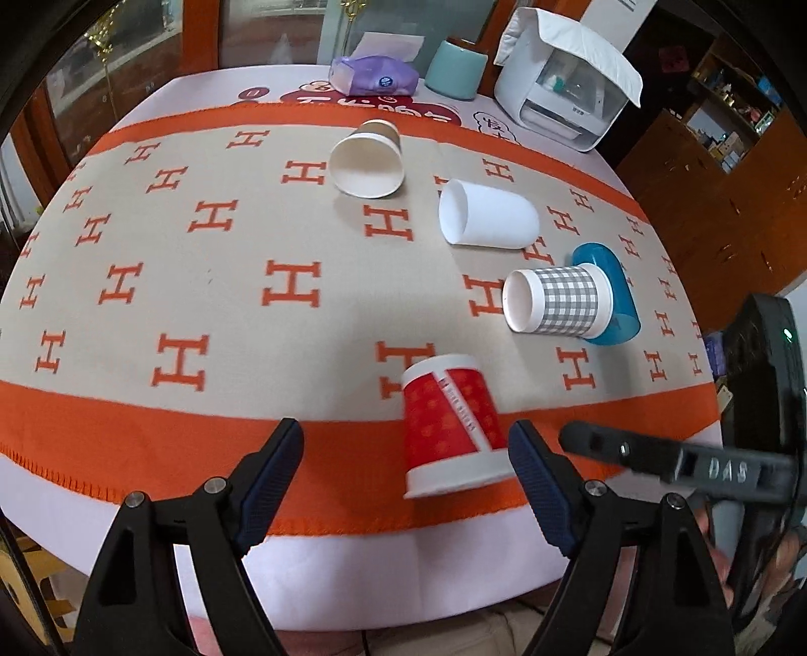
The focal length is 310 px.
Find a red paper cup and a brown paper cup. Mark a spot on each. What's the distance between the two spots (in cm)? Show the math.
Red paper cup: pixel (449, 424), depth: about 16.0 cm
Brown paper cup: pixel (368, 162), depth: about 26.4 cm
Offset across the image: about 22.5 cm
Depth offset = 26.4 - 16.0 = 10.4 cm
Total distance = sqrt(offset across the image^2 + depth offset^2) = sqrt(22.5^2 + 10.4^2) = 24.8 cm
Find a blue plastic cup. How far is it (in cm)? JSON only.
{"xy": [623, 294], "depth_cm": 25.1}
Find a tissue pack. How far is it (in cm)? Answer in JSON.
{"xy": [373, 76], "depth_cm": 37.9}
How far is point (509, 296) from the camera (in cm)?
26.8
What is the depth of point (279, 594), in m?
0.142
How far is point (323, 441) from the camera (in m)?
0.195
